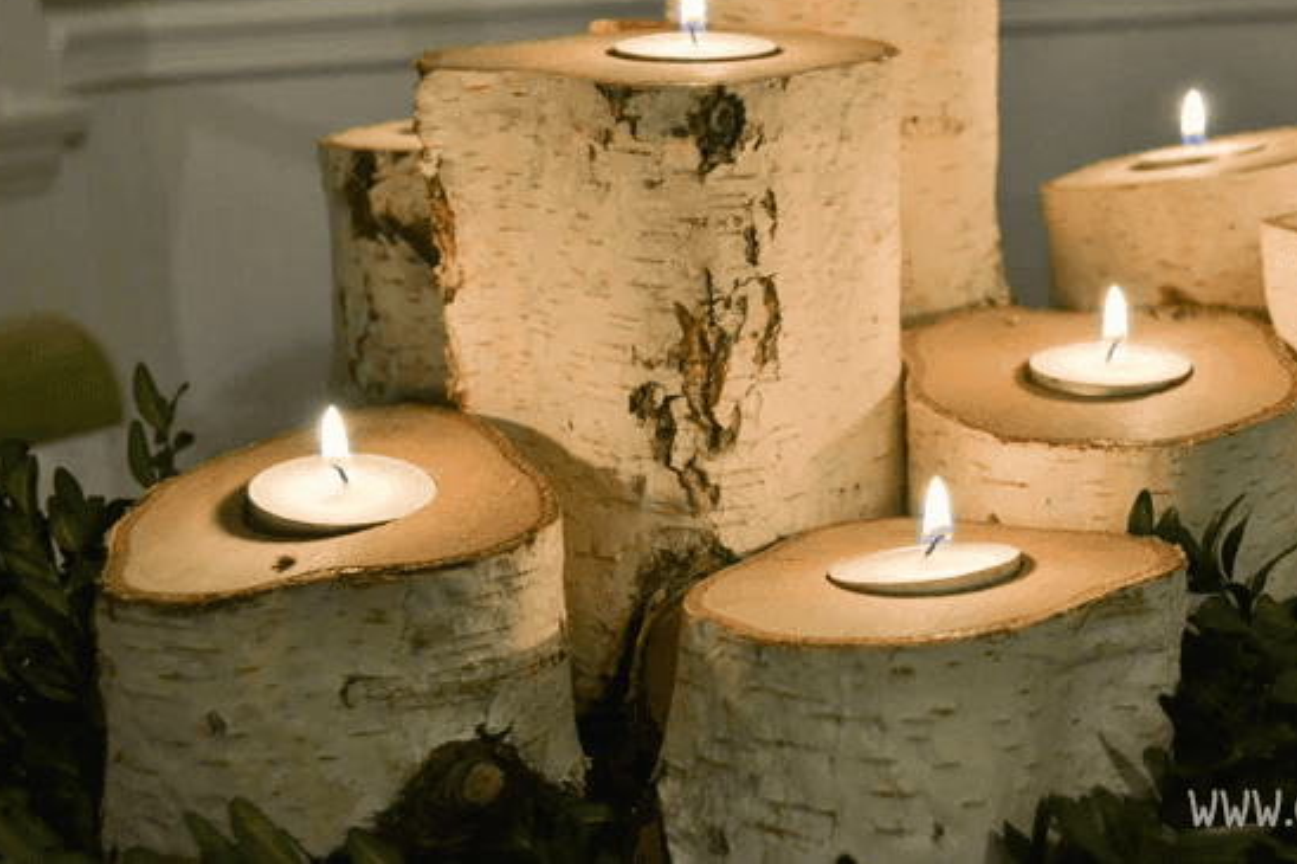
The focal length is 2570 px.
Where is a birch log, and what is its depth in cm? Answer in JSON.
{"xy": [673, 297], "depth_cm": 54.4}
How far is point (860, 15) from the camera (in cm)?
61.2
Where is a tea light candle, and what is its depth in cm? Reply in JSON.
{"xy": [337, 488], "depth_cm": 52.6}
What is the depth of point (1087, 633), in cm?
50.0
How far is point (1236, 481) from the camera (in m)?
0.551
